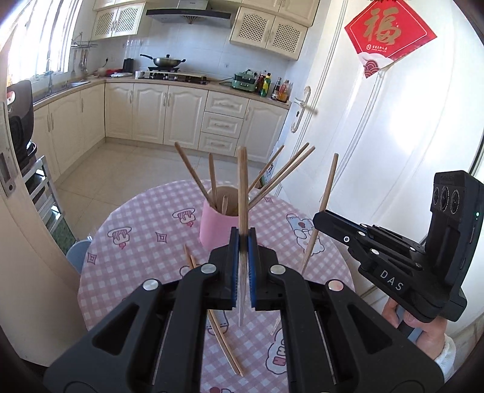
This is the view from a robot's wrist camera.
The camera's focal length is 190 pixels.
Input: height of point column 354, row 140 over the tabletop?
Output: 8.5 inches
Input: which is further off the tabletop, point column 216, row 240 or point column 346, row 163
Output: point column 346, row 163
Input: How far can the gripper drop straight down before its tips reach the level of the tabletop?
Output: 8.0 inches
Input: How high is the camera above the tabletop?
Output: 12.0 inches
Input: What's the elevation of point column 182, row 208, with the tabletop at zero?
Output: 0.0 inches
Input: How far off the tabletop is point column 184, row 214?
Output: 0.0 inches
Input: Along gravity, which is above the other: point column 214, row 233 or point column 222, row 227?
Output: point column 222, row 227
